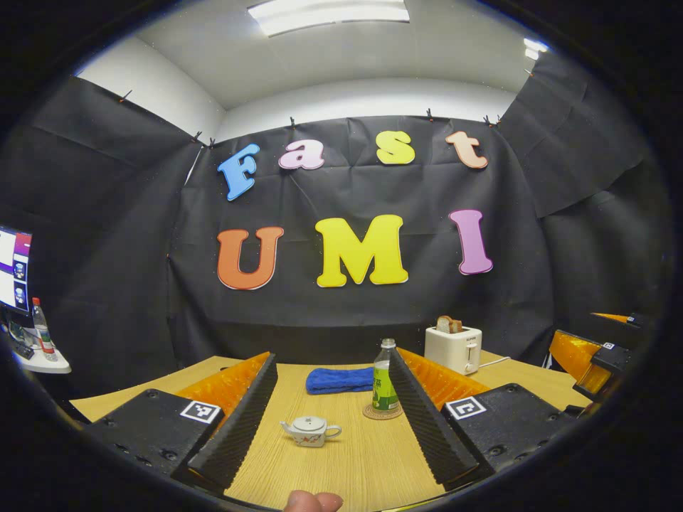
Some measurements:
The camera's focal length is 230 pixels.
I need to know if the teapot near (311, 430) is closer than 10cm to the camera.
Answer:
no
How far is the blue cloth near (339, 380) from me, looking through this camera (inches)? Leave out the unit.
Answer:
21.2
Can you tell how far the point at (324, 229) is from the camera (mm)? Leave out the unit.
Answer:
880
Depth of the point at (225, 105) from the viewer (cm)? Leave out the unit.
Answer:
147.1
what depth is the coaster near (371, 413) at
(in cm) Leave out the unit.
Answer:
37.6
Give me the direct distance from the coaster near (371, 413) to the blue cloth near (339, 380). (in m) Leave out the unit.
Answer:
0.179
